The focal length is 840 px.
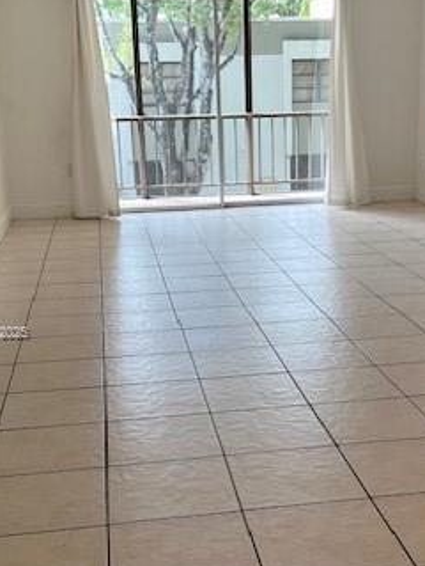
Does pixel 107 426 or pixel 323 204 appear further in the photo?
pixel 323 204

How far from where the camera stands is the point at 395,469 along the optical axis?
2.54 meters

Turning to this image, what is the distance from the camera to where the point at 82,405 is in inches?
124

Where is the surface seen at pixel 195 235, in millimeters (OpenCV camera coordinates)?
(-129, -369, 6586)

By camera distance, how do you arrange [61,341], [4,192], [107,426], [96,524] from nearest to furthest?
[96,524] → [107,426] → [61,341] → [4,192]

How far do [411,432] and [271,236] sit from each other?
3684mm

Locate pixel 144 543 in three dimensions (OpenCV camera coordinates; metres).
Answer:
(-0.18, 0.69, 2.18)

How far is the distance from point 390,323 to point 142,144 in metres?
4.42

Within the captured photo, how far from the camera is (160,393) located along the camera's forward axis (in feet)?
10.7

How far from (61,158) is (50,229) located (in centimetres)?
82

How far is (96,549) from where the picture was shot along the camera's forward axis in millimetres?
2169

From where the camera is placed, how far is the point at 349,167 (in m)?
7.61

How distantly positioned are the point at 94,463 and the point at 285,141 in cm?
587

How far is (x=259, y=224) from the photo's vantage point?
22.7ft

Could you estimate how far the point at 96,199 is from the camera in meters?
7.45

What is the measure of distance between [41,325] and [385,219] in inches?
143

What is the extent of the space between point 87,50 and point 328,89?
2.19 m

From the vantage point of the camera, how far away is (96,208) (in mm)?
7469

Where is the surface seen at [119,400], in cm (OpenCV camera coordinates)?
(-35, 45, 320)

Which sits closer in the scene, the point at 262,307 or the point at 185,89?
the point at 262,307

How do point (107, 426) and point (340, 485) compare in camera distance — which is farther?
point (107, 426)

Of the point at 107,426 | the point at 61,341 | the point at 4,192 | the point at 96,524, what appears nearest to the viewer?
the point at 96,524

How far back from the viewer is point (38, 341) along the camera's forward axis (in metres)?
3.96
